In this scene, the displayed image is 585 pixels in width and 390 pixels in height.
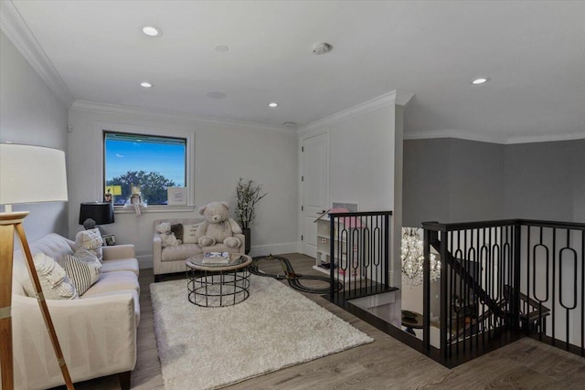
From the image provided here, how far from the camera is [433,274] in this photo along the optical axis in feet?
18.4

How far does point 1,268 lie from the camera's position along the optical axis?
1.36 m

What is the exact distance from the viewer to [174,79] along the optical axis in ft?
11.0

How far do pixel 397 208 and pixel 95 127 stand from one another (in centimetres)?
463

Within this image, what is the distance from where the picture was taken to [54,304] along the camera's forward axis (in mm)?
1681

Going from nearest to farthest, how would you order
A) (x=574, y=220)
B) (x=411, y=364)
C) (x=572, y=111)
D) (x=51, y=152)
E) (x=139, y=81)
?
(x=51, y=152) < (x=411, y=364) < (x=139, y=81) < (x=572, y=111) < (x=574, y=220)

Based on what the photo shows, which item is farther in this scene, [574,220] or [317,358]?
[574,220]

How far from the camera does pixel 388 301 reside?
3709 mm

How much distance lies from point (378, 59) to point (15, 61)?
10.7ft

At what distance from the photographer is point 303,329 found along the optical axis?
8.45 ft

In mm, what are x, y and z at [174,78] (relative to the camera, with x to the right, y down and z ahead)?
(-1393, -1377, 3314)

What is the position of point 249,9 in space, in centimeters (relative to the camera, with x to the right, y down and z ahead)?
(-32, -136, 206)

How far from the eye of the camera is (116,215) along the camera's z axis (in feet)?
14.6

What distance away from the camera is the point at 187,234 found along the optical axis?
444 centimetres

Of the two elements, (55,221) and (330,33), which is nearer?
(330,33)

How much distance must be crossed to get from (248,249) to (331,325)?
2.71 meters

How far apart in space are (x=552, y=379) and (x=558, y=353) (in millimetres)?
444

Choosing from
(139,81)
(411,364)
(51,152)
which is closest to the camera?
(51,152)

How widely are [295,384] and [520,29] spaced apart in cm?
320

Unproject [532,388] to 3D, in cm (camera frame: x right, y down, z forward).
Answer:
(157, 127, 184)

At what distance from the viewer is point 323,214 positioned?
4.86 m

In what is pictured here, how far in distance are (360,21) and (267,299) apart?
290 centimetres

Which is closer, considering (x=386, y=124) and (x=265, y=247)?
(x=386, y=124)
